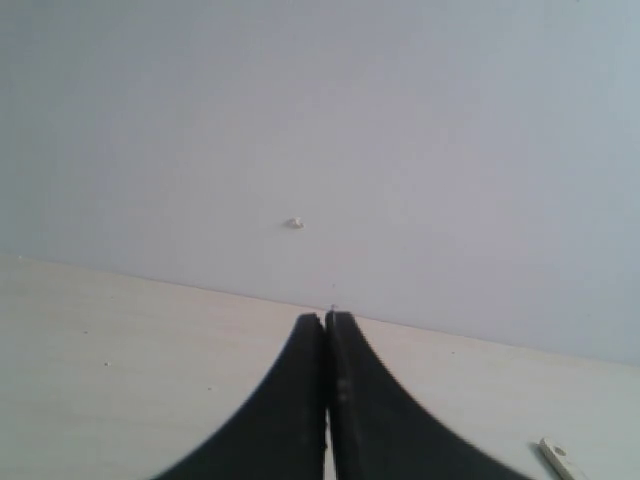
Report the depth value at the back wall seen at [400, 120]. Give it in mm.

The back wall seen at [400, 120] sits about 691 mm away.

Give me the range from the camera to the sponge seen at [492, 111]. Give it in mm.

I can't spot any sponge.

